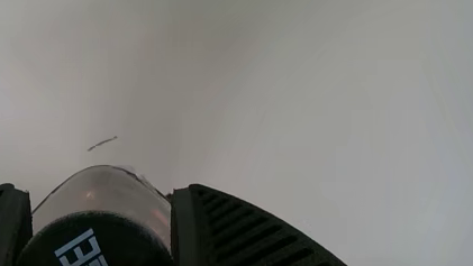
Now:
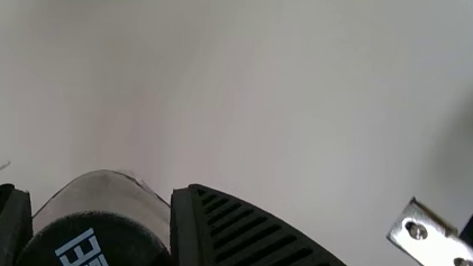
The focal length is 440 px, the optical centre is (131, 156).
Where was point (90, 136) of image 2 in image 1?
[202, 132]
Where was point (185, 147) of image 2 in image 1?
[296, 164]
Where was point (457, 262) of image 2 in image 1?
out of view
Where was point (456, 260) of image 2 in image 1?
out of view
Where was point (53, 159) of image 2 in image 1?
[162, 147]
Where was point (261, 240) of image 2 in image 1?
on the gripper
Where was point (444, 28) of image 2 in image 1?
out of view
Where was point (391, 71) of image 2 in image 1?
out of view
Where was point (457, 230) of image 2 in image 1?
out of view
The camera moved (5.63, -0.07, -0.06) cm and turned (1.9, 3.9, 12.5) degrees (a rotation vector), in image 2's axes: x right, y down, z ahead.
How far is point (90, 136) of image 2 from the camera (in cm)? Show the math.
In image 1: (202, 132)
Lens distortion: small
Corrected for the turn = (202, 132) rotated by (-1.9, -3.9, -12.5) degrees = (166, 135)
Shift in x = 166 − 90 = 76 px
Pixels from centre = 166 − 131 = 35 px
Depth = (focal length × move right − pixels from centre × move ahead) / shift = (440 × 5.63 − 35 × (-0.06)) / 76 = (2477.2 − (-2.1)) / 76 = 2479.3 / 76 = 32.6 cm
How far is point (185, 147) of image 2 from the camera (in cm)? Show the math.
In image 1: (296, 164)
Lens distortion: small
Corrected for the turn = (296, 164) rotated by (-1.9, -3.9, -12.5) degrees = (262, 146)
Shift in x = 262 − 185 = 77 px
Pixels from centre = 262 − 131 = 131 px
Depth = (focal length × move right − pixels from centre × move ahead) / shift = (440 × 5.63 − 131 × (-0.06)) / 77 = (2477.2 − (-7.86)) / 77 = 2485.06 / 77 = 32.3 cm
